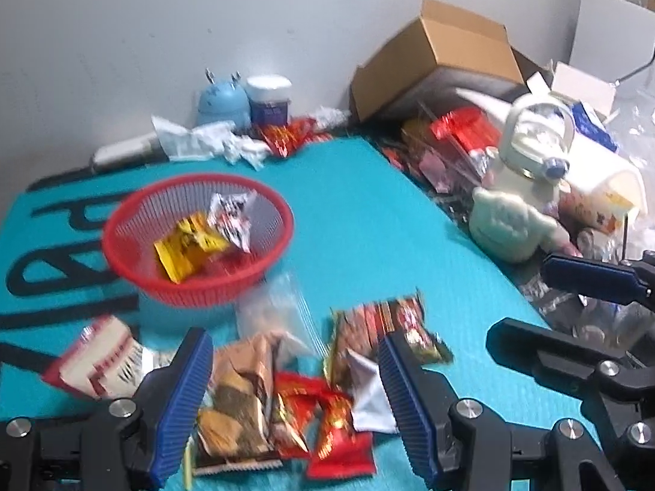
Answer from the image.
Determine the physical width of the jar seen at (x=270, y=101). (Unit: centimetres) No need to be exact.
About 7 centimetres.
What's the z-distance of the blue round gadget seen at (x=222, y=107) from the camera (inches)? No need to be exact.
21 inches.
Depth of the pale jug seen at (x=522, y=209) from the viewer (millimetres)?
It's roughly 327 millimetres from the lens.
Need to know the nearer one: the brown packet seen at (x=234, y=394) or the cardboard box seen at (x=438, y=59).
Closer: the brown packet
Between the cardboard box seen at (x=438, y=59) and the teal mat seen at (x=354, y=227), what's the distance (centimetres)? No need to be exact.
Just about 28 centimetres.
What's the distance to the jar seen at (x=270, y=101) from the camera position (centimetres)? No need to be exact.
I'd say 56 centimetres.
